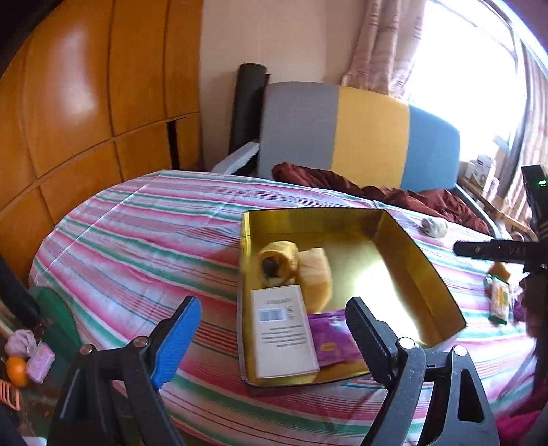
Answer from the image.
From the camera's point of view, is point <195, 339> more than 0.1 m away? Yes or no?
Yes
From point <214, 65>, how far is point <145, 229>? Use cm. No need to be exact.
126 cm
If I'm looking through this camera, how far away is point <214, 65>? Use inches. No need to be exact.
38 in
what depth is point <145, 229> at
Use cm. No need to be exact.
39 cm
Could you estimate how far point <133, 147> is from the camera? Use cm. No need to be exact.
73 cm
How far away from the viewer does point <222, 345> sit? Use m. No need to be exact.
0.22 m
